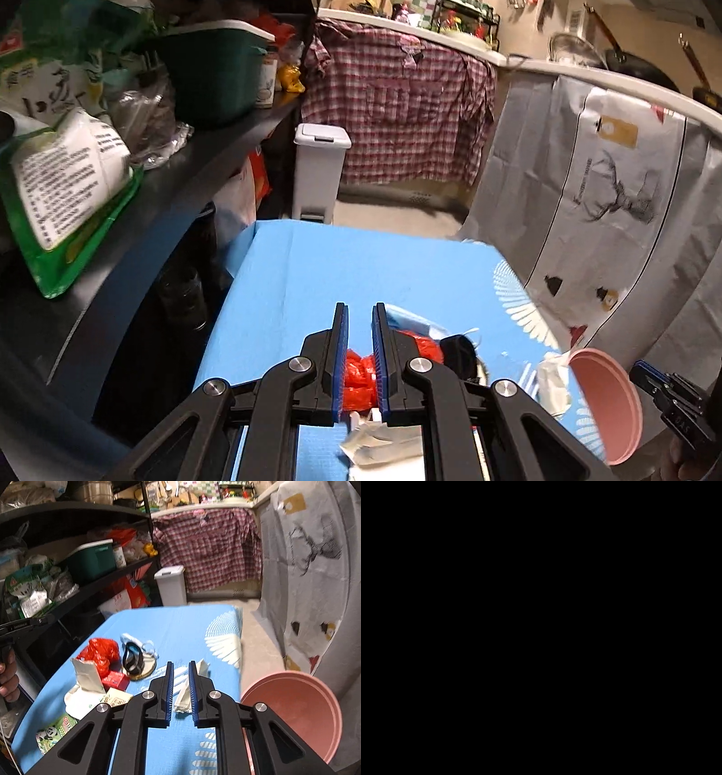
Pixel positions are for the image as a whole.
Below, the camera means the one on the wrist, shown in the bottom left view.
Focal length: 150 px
Question: Which is nearest the camera out of the blue table seen at x=180, y=626 and pixel x=74, y=582?
Answer: Going with the blue table seen at x=180, y=626.

Question: Which is nearest the camera out of pixel x=249, y=674 and pixel x=203, y=697?
Answer: Going with pixel x=203, y=697.

Question: Which is nearest the camera out of pixel x=184, y=758 and pixel x=68, y=567?
Answer: Going with pixel x=184, y=758.

Question: Which is nearest the camera out of pixel x=285, y=563 and pixel x=154, y=516?
Answer: Going with pixel x=285, y=563.

